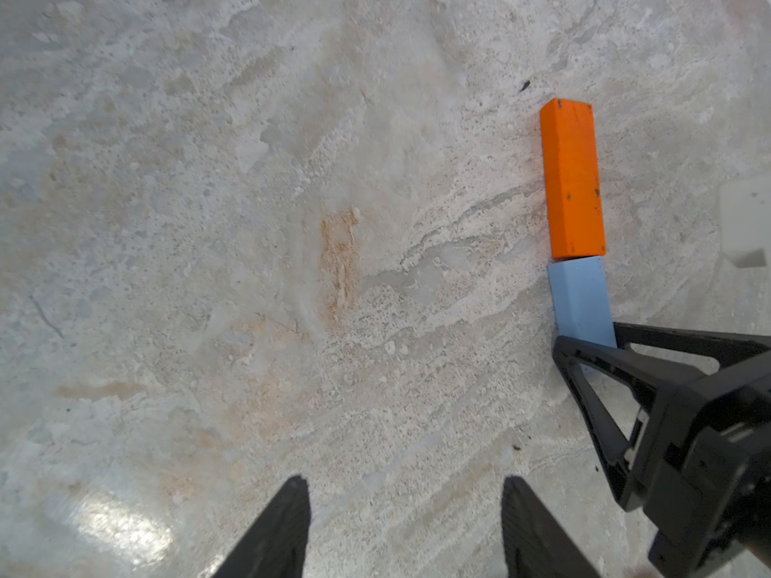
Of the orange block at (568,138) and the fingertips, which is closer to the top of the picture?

The orange block at (568,138)

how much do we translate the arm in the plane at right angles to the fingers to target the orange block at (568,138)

Right 95 mm, up 58 mm

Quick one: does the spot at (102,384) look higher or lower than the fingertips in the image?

Higher

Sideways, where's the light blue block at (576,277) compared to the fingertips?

Right 96 mm

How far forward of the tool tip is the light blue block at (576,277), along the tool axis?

128 mm

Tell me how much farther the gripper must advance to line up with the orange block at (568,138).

170 mm

